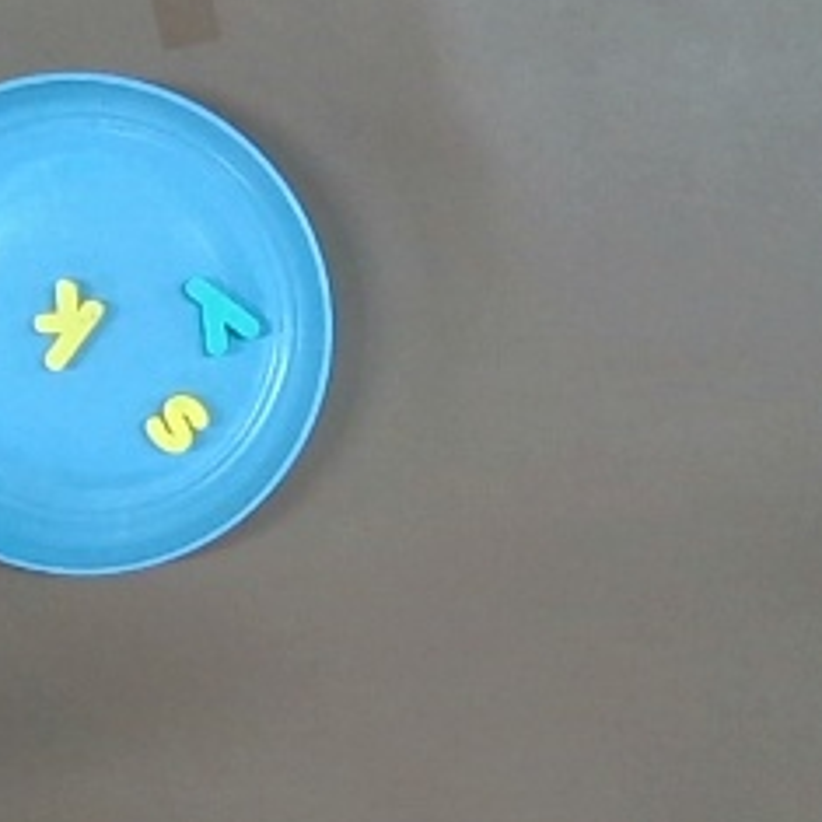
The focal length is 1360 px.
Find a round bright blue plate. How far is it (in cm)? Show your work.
Position in the image: (92, 180)
Edges: (80, 75), (80, 571)
Span in pixels = 571 - 75 = 496 px
Physical span: about 19.6 cm
Depth = focal length * physical span / span in pixels = 1360 * 19.6 / 496 = 53.7 cm
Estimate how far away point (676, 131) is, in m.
0.550
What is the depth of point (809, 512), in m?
0.571
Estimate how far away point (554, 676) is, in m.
0.578
